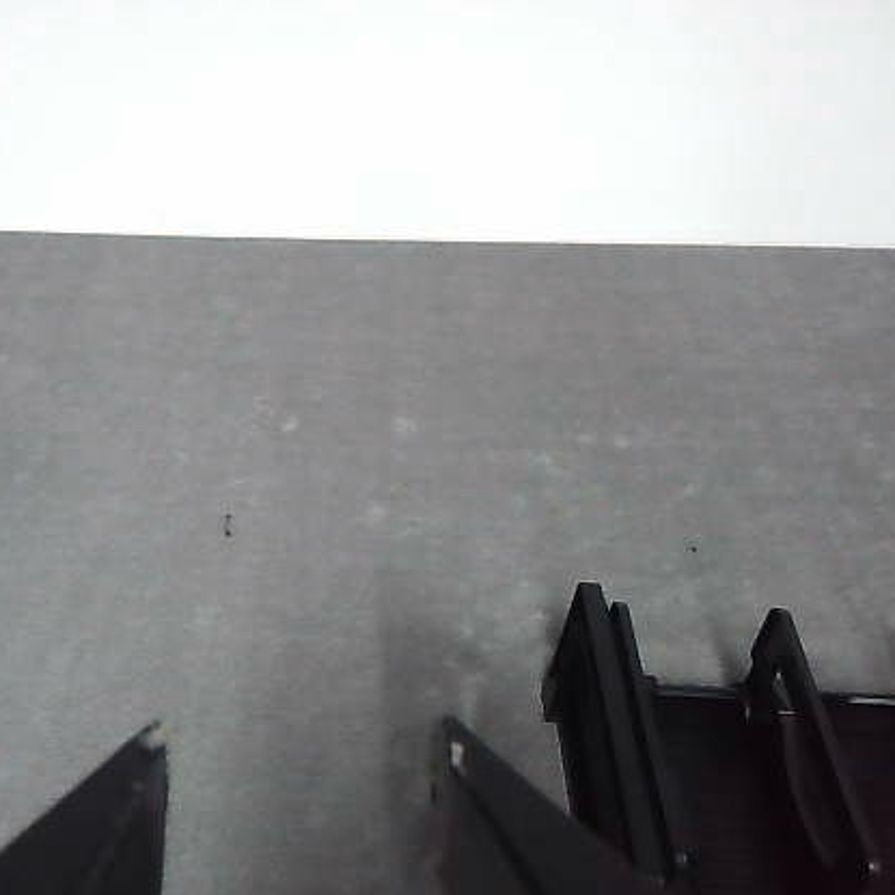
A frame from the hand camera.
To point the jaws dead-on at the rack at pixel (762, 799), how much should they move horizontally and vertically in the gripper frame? It's 184 mm to the right and 175 mm down.
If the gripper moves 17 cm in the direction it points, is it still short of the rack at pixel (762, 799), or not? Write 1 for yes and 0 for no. 1
